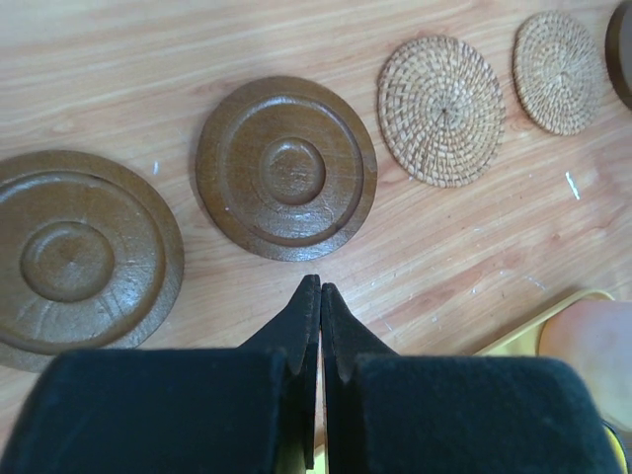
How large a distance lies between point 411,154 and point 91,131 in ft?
0.627

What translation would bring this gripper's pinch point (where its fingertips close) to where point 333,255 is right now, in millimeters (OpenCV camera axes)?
(8, -9, 98)

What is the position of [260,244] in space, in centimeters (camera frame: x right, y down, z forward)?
(-3.5, 0.2, 22.1)

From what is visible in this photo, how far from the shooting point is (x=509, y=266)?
0.974 ft

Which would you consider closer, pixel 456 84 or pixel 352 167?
pixel 352 167

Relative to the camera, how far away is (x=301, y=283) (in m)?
0.137

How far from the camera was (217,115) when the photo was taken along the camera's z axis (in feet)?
0.698

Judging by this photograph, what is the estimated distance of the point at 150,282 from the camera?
20.3 centimetres

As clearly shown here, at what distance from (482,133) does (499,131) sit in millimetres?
17

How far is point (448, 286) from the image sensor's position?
0.912 feet

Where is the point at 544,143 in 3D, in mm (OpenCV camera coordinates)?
(180, -78, 309)

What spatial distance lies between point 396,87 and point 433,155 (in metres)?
0.052

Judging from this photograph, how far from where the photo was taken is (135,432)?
0.030m

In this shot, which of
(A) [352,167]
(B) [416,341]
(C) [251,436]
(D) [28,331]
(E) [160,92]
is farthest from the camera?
(B) [416,341]

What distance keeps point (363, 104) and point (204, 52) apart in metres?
0.102

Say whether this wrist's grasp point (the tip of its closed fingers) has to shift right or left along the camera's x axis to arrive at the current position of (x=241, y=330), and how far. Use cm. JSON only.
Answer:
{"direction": "left", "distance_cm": 4.7}

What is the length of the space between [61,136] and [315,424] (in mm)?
194

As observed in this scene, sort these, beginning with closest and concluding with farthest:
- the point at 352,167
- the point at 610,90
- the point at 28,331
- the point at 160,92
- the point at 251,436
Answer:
the point at 251,436 → the point at 28,331 → the point at 160,92 → the point at 352,167 → the point at 610,90

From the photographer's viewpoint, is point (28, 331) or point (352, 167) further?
point (352, 167)

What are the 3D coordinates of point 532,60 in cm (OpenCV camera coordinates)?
(16.4, -14.0, 29.7)

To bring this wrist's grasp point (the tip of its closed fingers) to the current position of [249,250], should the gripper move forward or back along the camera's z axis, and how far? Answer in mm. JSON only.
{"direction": "forward", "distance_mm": 74}

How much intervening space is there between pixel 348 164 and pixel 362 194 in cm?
2.1

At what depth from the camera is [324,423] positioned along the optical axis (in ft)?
0.183

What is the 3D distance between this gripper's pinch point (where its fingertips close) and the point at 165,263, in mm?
100

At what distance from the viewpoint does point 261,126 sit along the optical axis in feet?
0.730

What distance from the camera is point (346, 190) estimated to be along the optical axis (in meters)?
0.240
